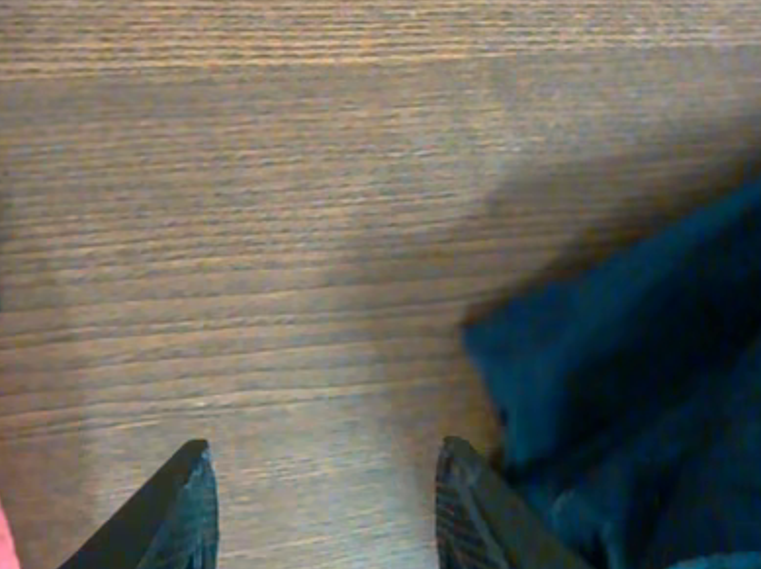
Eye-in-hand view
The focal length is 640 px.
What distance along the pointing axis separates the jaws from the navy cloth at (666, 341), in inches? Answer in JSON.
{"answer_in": 4.2}
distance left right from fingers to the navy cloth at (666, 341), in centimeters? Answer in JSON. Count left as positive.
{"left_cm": -11.3}
